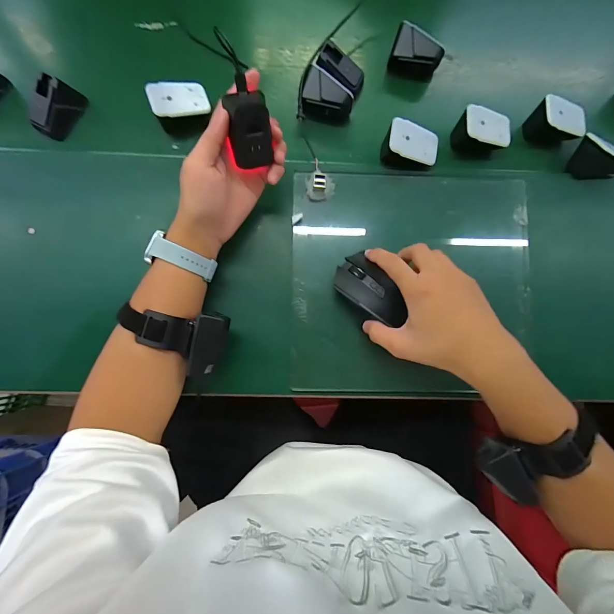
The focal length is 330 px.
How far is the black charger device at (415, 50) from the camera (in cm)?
43.5
